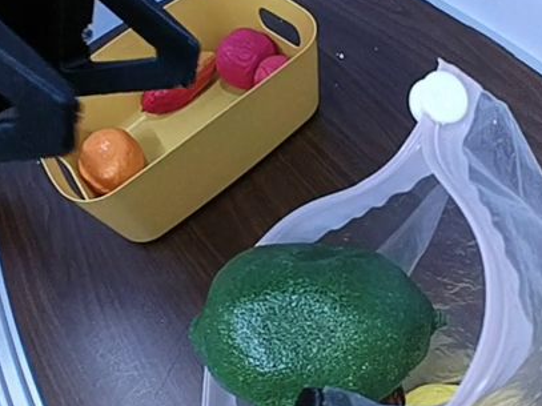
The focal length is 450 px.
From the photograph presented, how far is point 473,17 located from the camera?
0.570 metres

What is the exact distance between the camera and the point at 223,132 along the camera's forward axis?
16.27 inches

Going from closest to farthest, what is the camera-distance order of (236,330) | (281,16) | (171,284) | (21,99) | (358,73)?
(21,99) → (236,330) → (171,284) → (281,16) → (358,73)

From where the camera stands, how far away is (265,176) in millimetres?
494

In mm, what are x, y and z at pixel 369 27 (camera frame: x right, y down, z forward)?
(134, -244, 585)

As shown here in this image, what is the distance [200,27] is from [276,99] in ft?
0.661

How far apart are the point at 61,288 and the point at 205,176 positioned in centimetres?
22.0

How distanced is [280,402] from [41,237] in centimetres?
48.6

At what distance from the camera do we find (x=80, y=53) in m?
0.156

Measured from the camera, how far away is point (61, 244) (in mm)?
511

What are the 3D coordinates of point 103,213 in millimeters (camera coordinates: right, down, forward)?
(-158, 11, 406)

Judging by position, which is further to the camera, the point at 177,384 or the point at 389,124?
the point at 389,124

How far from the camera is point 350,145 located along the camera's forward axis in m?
0.491

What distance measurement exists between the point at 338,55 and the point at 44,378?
0.530 metres

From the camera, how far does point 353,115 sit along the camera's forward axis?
0.511m

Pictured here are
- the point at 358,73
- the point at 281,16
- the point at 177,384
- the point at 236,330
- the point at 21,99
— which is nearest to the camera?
the point at 21,99

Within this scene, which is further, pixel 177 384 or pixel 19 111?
pixel 177 384

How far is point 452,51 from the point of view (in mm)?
533

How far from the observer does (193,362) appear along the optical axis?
16.00 inches

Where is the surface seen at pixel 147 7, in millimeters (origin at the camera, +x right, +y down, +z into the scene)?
(-38, -58, 124)

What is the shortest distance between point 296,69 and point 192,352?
289 millimetres

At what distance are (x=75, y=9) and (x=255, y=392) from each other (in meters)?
0.146

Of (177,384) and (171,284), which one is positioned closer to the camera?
(177,384)
